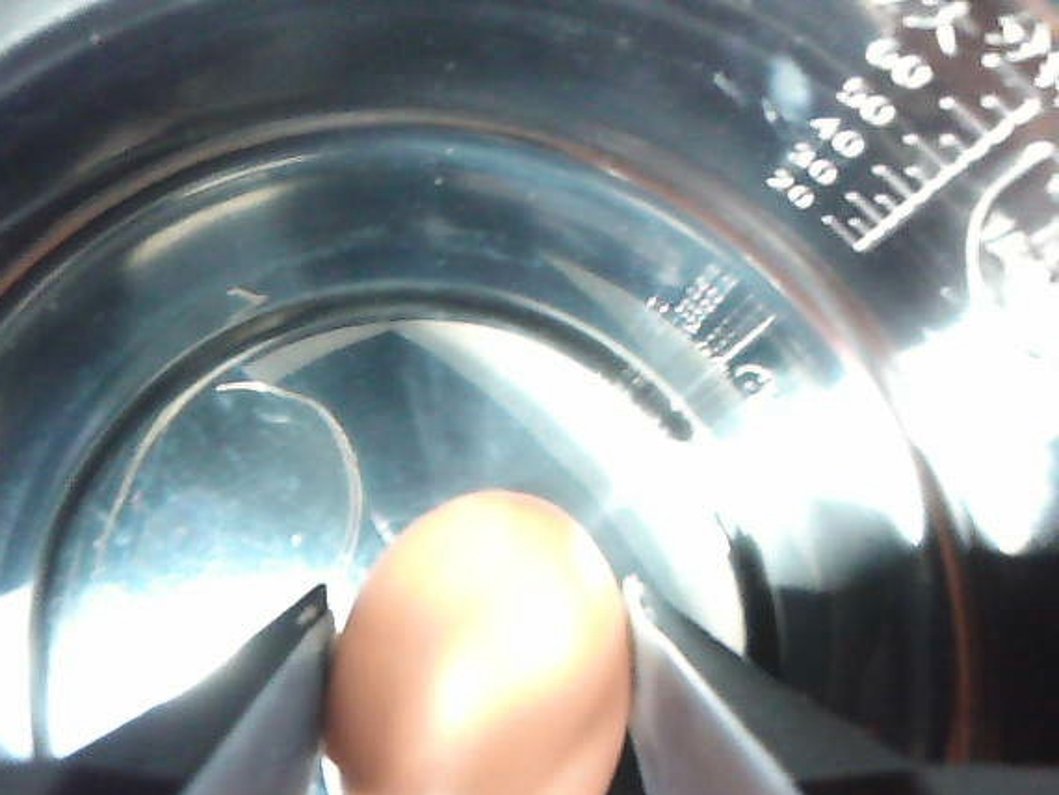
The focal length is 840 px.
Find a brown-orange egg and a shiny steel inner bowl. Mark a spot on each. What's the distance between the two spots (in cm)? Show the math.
Brown-orange egg: pixel (476, 686), depth ≈ 10.6 cm
Shiny steel inner bowl: pixel (242, 465), depth ≈ 17.8 cm
Gap across the image ≈ 5.6 cm
Depth gap = 17.8 - 10.6 = 7.2 cm
Straight-line distance = √(gap across the image² + depth gap²) = √(5.6² + 7.2²) = 9.1 cm
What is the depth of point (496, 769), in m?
0.10
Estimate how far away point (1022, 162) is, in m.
0.10
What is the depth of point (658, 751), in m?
0.12
